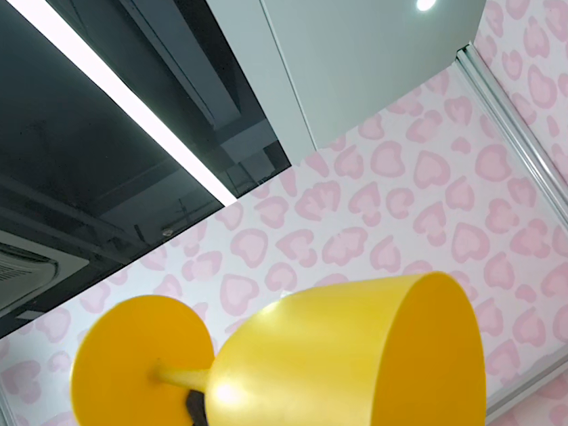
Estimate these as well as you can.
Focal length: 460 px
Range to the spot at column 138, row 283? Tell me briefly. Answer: Maybe 36.1 inches.
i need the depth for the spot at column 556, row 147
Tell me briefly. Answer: 28.8 inches.
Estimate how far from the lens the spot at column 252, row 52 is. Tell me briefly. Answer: It's about 91.7 inches away.
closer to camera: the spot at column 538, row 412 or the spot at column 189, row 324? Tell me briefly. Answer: The spot at column 189, row 324 is closer to the camera.
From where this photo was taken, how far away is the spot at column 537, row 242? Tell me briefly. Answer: That's 29.6 inches.
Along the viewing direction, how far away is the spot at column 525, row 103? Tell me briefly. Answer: About 30.3 inches.
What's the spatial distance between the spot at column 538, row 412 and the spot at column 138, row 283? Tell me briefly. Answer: 29.6 inches
